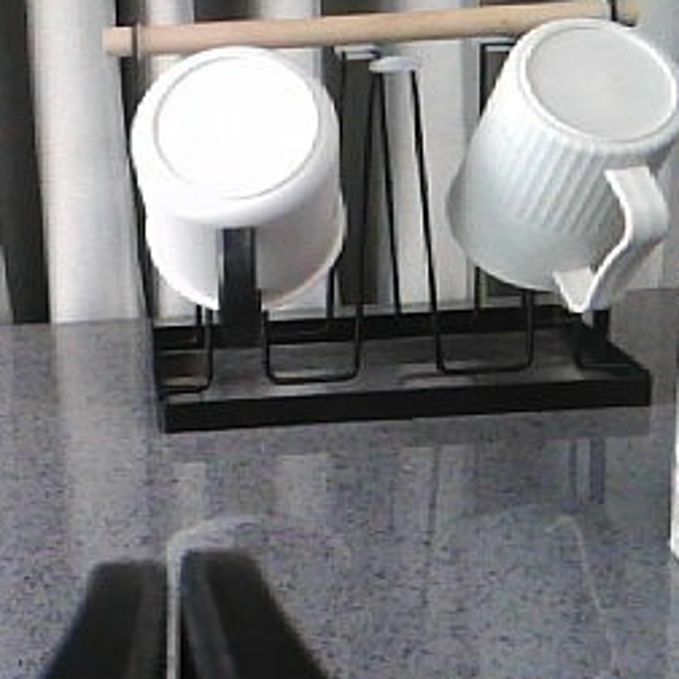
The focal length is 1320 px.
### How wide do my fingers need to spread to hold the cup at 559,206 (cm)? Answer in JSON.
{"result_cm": 8.3}

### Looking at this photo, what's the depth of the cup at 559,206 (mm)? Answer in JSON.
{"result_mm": 551}

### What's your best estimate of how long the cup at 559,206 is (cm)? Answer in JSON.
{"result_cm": 11.7}

